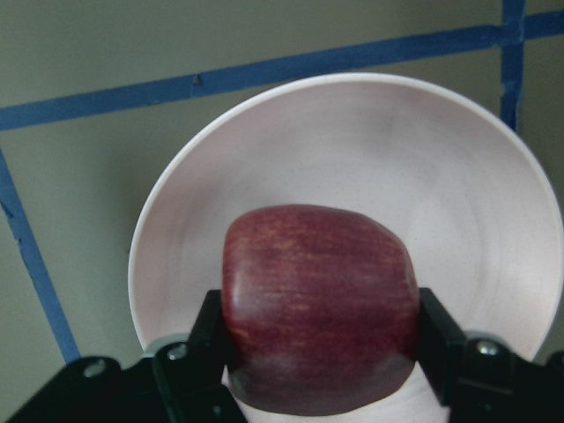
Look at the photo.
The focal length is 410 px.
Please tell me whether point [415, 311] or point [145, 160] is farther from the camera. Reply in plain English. It would be point [145, 160].
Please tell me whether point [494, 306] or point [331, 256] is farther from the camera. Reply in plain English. It would be point [494, 306].
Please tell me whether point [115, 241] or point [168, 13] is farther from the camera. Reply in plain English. It would be point [115, 241].
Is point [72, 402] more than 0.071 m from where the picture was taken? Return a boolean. true
